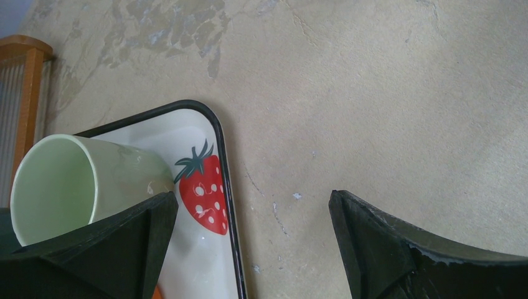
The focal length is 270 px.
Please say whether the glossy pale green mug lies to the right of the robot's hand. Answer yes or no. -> no
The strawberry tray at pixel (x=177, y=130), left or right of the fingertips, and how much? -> 8.1 centimeters left to line up with the strawberry tray.
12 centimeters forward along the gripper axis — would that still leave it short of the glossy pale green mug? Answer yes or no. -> no
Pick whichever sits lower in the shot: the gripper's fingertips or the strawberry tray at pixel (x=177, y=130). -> The gripper's fingertips are lower in the shot.
